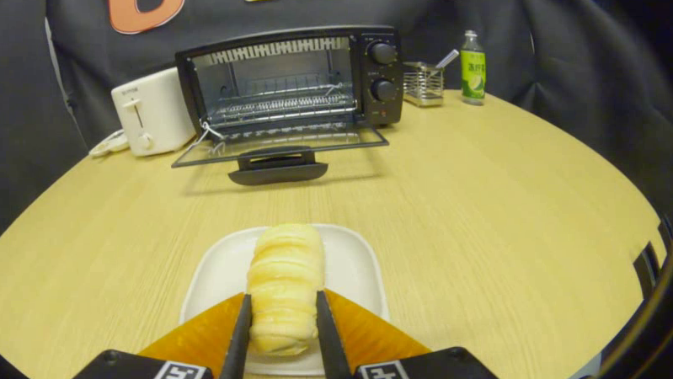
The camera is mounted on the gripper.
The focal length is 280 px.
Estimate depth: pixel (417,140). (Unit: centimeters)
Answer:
40.8 cm
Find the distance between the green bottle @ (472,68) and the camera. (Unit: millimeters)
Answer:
523 mm
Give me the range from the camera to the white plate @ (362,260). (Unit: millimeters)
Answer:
199 mm
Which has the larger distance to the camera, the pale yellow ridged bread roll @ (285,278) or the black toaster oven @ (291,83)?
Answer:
the black toaster oven
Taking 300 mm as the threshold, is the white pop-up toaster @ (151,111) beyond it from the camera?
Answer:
yes
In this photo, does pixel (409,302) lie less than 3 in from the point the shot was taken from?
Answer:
no
